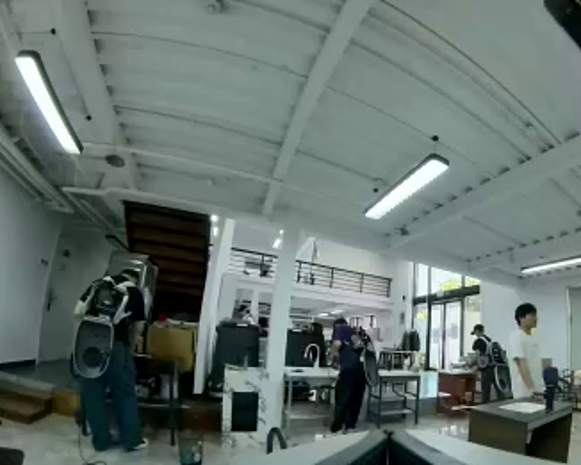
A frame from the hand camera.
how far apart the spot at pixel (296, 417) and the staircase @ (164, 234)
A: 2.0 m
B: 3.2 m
B: 3.2 m

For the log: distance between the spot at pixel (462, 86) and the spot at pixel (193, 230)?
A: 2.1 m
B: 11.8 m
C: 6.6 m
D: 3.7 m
D: 3.7 m

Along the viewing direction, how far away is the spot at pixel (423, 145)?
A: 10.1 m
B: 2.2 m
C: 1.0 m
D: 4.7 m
B: 2.2 m

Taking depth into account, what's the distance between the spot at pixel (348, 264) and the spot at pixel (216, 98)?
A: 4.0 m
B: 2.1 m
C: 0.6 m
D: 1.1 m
A: 4.0 m

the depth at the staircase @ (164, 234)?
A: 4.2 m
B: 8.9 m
A: 4.2 m

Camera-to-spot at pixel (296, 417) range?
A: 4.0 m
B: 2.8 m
B: 2.8 m

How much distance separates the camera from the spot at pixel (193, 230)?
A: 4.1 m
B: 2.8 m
A: 4.1 m

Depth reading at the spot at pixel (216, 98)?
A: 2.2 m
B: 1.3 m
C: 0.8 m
A: 2.2 m

